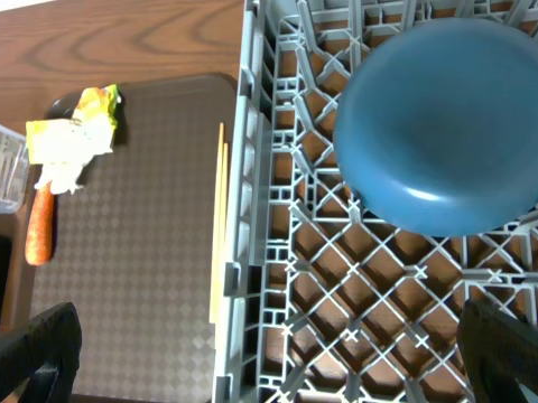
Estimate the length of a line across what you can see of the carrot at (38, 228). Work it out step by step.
True span ~ 10.1 cm
Endpoints: (37, 265), (41, 188)
Span in the image = sqrt((41 - 37)**2 + (265 - 188)**2) = 77 px
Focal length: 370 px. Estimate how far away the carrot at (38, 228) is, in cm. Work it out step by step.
Distance from the camera = focal length * true span / span in the image = 370 * 10.1 / 77 = 48.5 cm
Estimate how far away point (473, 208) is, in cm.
27.8
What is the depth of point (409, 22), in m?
0.39
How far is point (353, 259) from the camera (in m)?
0.39
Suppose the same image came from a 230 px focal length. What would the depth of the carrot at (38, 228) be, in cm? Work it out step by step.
Distance from the camera = focal length * true span / span in the image = 230 * 10.1 / 77 = 30.2 cm
